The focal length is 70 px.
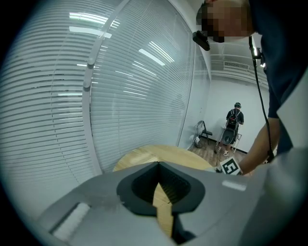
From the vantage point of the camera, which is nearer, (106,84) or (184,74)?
(106,84)

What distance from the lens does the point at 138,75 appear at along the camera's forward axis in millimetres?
384

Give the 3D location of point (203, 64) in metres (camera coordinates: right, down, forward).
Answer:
(1.041, -1.364, 1.194)

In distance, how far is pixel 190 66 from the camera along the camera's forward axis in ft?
2.646

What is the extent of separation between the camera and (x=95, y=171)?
32.3 cm

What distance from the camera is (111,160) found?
404mm

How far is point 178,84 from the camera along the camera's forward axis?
2.342ft

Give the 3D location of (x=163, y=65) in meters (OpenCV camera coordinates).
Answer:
(0.058, -0.481, 0.491)

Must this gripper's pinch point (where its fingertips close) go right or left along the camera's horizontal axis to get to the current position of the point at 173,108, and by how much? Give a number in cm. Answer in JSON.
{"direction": "right", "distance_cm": 18.1}

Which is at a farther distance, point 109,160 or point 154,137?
point 154,137

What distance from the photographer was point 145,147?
577 mm

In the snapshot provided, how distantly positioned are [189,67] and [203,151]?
2157 millimetres

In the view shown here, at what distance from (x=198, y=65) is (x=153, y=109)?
137.8 centimetres

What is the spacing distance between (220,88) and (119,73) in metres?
3.528

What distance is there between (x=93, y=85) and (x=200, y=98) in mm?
1890

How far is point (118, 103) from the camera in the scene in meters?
0.352

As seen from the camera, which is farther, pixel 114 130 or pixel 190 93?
pixel 190 93

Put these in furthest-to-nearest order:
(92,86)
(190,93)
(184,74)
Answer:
(190,93) → (184,74) → (92,86)

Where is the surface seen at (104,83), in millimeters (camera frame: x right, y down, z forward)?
(-242, -196, 273)

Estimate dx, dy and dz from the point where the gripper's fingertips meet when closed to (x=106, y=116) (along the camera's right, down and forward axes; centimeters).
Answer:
(-26.4, -9.6, 21.5)

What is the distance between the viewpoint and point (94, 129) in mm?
295

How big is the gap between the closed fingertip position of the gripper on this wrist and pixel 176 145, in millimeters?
1145

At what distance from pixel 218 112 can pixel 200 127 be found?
100.5 cm

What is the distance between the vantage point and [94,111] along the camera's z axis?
27.5 centimetres

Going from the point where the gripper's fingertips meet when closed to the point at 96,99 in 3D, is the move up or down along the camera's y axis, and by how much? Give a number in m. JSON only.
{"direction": "up", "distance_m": 0.172}

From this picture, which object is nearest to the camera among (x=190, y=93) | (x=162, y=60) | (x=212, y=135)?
(x=162, y=60)

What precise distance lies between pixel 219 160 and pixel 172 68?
229.8 cm
